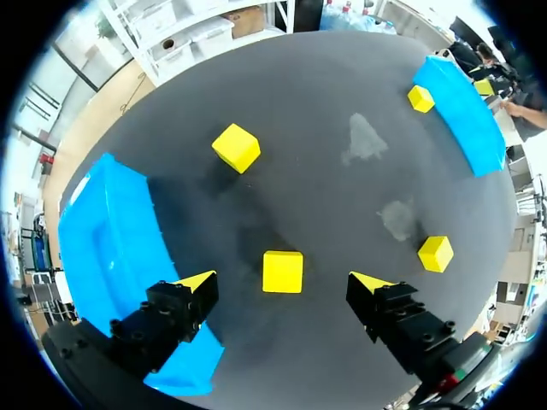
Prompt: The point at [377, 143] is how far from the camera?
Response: I'd estimate 18.0 centimetres.

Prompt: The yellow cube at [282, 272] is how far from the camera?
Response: I'd estimate 13.0 centimetres.

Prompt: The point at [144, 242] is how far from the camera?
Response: I'd estimate 12.2 centimetres.

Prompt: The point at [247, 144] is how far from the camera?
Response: I'd estimate 14.6 centimetres.

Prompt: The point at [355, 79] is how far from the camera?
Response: I'd estimate 19.7 centimetres.

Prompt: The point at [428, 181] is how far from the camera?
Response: I'd estimate 17.5 centimetres.

